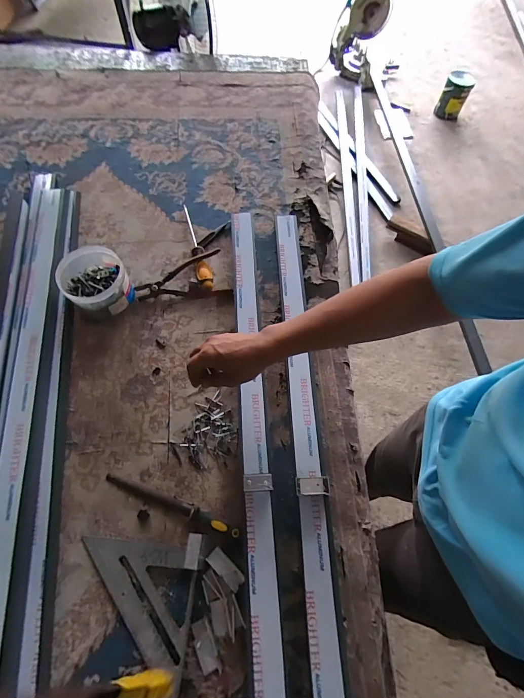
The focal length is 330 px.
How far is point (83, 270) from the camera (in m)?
0.585
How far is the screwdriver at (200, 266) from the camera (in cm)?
72.4
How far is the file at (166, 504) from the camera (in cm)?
50.7
